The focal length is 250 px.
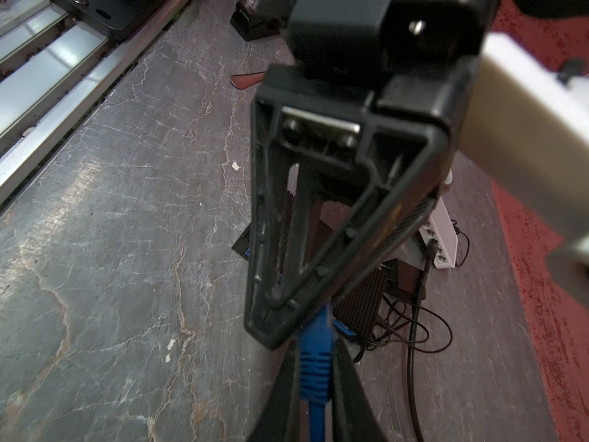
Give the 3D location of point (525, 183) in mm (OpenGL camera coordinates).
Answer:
(79, 12, -79)

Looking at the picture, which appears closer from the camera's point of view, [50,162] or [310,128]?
[310,128]

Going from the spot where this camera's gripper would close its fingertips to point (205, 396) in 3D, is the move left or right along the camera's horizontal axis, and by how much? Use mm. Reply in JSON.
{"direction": "left", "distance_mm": 66}

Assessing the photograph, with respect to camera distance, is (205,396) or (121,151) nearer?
(205,396)

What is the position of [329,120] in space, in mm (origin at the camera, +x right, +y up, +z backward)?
(11, 28, -73)

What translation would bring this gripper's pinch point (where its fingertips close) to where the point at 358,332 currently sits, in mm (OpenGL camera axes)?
(51, -42, -120)

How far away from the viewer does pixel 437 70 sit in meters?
0.059

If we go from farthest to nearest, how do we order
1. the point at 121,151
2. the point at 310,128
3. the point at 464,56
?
the point at 121,151 → the point at 310,128 → the point at 464,56

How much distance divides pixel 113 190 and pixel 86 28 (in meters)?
0.146

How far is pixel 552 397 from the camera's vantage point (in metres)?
0.411

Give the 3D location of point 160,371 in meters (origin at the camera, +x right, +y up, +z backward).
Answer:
(-0.087, -0.092, -0.172)

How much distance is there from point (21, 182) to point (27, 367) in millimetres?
105

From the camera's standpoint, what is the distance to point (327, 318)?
0.091 m

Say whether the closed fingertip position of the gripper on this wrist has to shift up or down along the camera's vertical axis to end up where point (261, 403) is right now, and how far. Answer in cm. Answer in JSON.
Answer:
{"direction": "down", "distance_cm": 8.1}

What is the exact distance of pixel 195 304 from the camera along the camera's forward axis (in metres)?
0.194

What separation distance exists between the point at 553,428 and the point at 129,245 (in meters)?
0.637

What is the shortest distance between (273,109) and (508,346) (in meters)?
0.528

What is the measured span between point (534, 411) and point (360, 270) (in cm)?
50.7

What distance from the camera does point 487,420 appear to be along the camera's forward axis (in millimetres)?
308

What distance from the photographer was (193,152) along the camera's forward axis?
0.235 meters

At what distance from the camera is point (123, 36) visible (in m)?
0.234

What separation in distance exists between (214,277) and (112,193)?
0.094 m

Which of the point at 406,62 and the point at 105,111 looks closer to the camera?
the point at 406,62

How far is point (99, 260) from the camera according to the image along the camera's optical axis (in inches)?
6.94

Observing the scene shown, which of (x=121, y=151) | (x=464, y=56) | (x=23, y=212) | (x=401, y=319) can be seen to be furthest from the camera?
(x=401, y=319)

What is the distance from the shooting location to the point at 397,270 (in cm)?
28.3

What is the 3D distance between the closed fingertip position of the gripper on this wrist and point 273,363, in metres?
0.129
